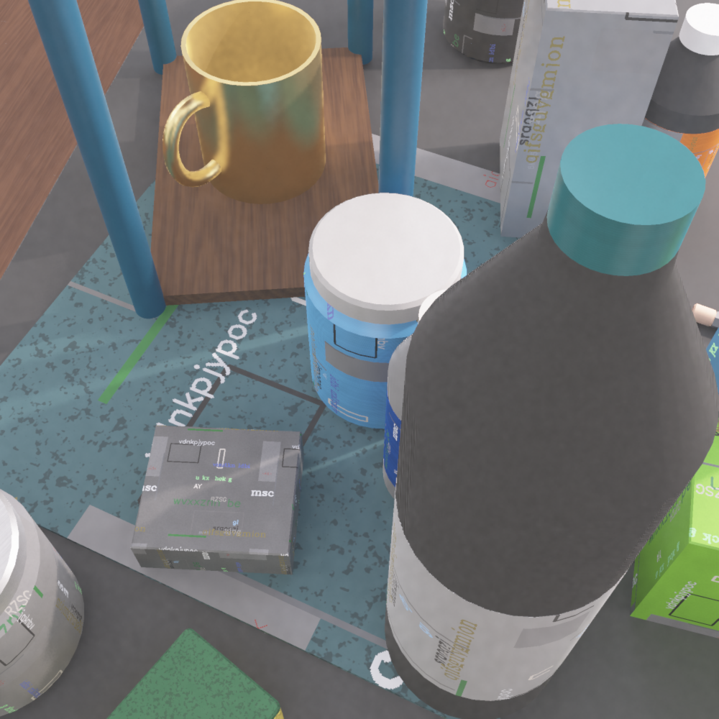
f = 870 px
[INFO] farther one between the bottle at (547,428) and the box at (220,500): the box
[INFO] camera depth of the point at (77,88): 40.3 centimetres
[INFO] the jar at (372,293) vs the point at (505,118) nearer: the jar at (372,293)
